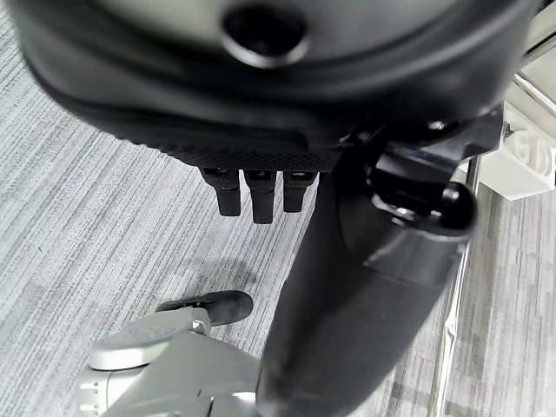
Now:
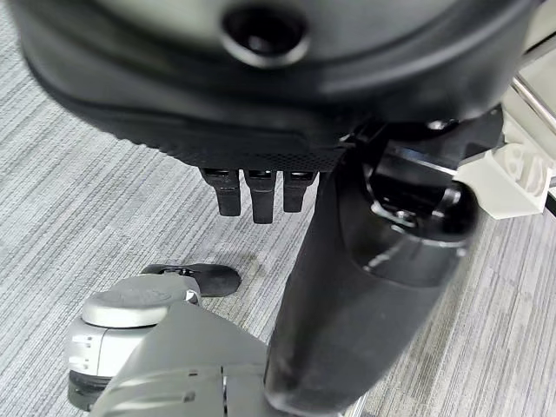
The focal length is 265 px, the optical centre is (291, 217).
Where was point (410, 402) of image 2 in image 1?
[468, 380]
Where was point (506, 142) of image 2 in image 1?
[511, 131]
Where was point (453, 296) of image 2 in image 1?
[486, 278]
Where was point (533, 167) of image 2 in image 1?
[539, 149]
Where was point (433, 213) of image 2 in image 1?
on the gripper
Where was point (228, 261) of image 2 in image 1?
hidden
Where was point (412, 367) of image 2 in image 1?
[464, 349]
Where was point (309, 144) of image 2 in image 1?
on the gripper
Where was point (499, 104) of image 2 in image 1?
on the gripper
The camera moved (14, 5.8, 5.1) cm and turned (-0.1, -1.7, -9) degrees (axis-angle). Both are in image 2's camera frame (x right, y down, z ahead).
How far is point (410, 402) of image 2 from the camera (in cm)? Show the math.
In image 1: (468, 380)
Lens distortion: small
With the camera's turn undone = (468, 380) rotated by (0.1, 1.7, 9) degrees = (451, 409)
Disparity in x = 451 - 410 = 41 px
Pixels from centre = 451 - 291 = 160 px
Depth = (focal length × move right - pixels from centre × move ahead) / disparity = (265 × 14 - 160 × 5.1) / 41 = (3710 - 816) / 41 = 2894 / 41 = 70.6 cm
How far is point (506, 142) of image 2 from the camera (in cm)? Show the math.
In image 1: (511, 131)
Lens distortion: small
With the camera's turn undone = (511, 131) rotated by (0.1, 1.7, 9) degrees = (536, 165)
Disparity in x = 536 - 506 = 30 px
Pixels from centre = 536 - 291 = 245 px
Depth = (focal length × move right - pixels from centre × move ahead) / disparity = (265 × 14 - 245 × 5.1) / 30 = (3710 - 1249.5) / 30 = 2460.5 / 30 = 82.0 cm
